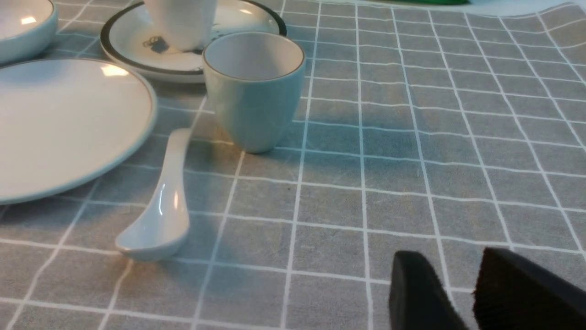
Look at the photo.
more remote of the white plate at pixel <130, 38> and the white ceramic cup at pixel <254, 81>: white plate
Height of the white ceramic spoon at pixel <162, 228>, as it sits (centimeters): 1.7
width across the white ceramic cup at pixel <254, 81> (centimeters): 6.8
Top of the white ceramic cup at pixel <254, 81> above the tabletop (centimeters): 7.6
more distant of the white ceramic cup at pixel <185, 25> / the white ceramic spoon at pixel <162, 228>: white ceramic cup
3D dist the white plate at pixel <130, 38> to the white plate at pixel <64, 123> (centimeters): 14.6
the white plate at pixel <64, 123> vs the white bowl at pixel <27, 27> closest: white plate
